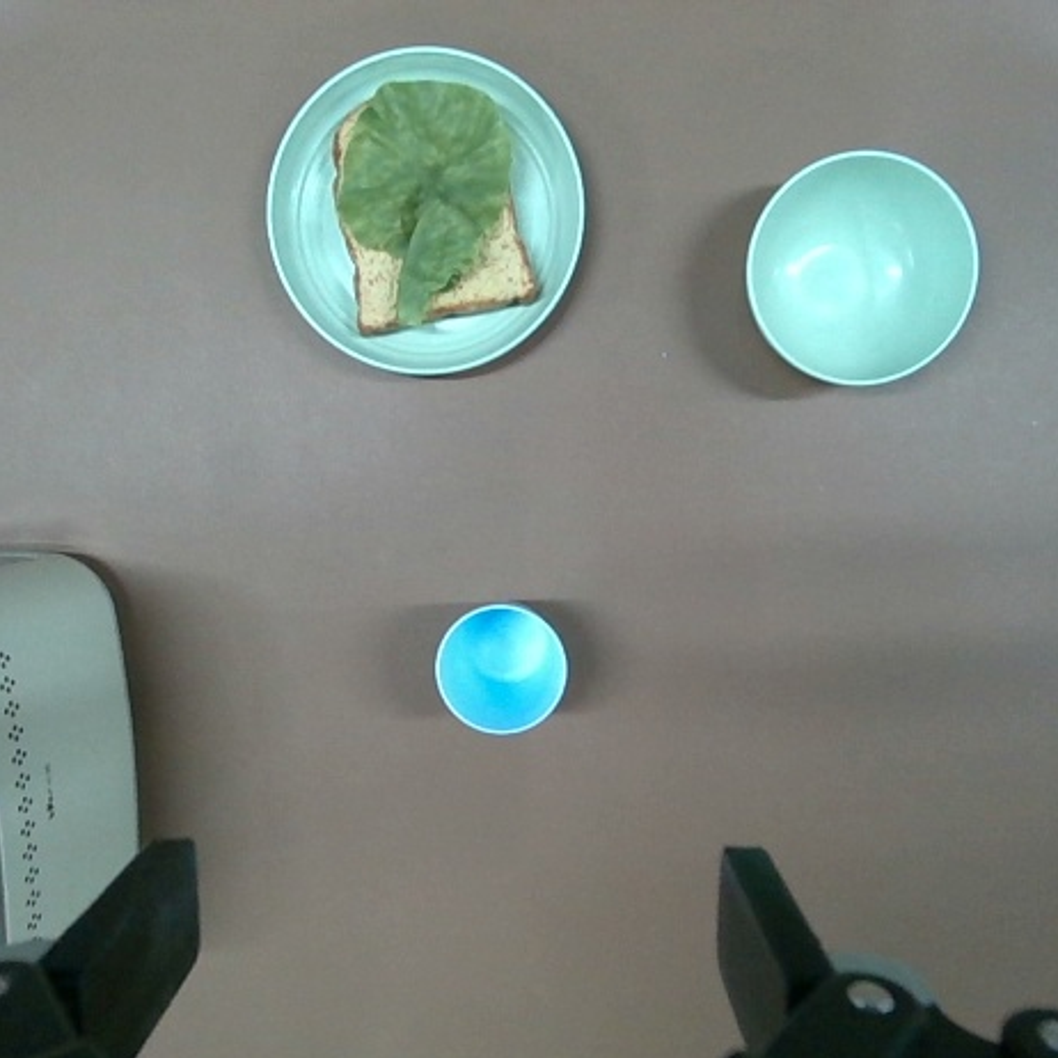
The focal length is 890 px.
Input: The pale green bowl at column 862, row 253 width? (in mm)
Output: I'd say 133 mm.
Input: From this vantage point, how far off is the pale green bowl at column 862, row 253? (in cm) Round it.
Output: Close to 56 cm.
